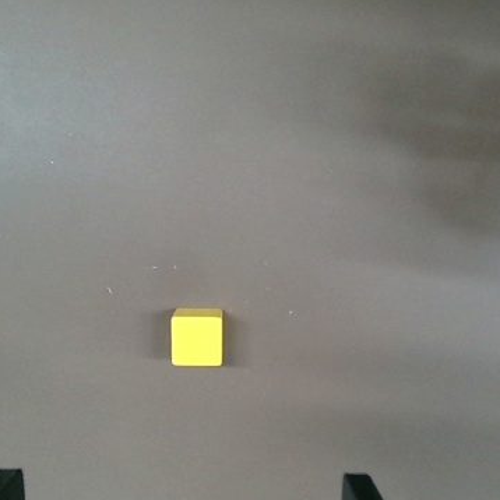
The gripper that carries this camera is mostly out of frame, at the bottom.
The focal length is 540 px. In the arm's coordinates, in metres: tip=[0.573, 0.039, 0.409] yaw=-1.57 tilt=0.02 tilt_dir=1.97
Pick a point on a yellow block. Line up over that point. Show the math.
Yellow block: at (197, 328)
Where the gripper would land: (218, 297)
Offset right in the image ≈ -0.020 m
Offset up in the image ≈ -0.024 m
Image right, in the arm's axes = (cos(yaw), sin(yaw)) = (cos(-1.57), sin(-1.57)) = (0.001, -1.000)
Image up, in the arm's axes = (-sin(yaw), cos(yaw)) = (1.000, 0.001)
Move = offset right × image right + offset up × image up = -0.020 × (0.001, -1.000) + (-0.024) × (1.000, 0.001) = (-0.024, 0.020) m
Goal = tip + move = (0.573, 0.039) + (-0.024, 0.020) = (0.549, 0.059) m
Distance to move = √((-0.024)² + 0.020²) = 0.031 m
Lined up to begin with (within 0.02 m)? 0.031 ≥ 0.02, so no
